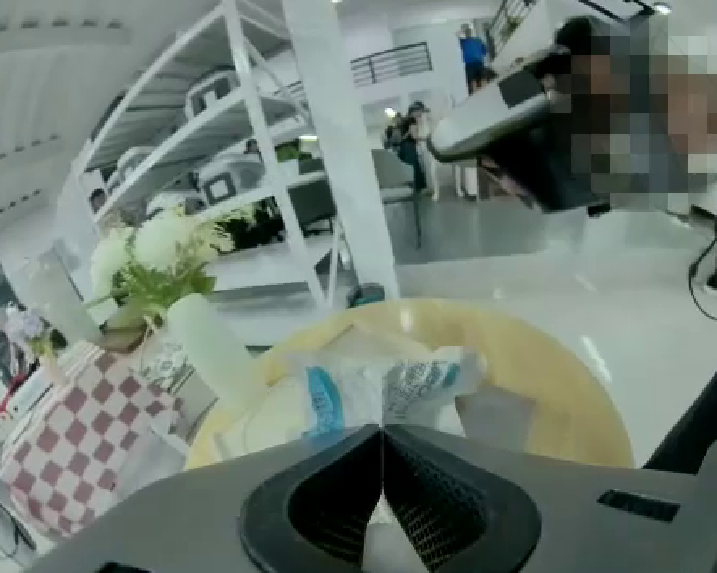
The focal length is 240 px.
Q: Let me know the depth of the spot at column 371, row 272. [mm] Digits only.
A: 1656
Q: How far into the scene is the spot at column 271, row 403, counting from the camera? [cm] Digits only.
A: 27.7
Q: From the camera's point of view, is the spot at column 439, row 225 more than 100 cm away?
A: Yes
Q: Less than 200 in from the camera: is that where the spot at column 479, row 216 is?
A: Yes
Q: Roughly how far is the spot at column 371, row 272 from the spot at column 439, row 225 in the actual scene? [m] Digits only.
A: 1.097
